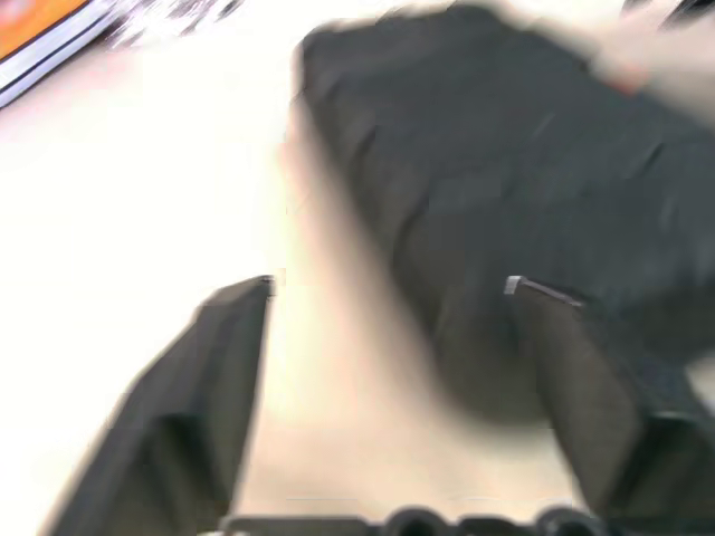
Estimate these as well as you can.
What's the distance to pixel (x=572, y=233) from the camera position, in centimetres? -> 13.0
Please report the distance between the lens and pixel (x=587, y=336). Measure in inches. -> 2.8
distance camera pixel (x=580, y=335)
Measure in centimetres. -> 7.4
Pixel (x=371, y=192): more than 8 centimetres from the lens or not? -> yes
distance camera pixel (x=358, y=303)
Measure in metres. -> 0.169
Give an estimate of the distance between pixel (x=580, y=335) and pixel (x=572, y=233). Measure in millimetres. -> 66
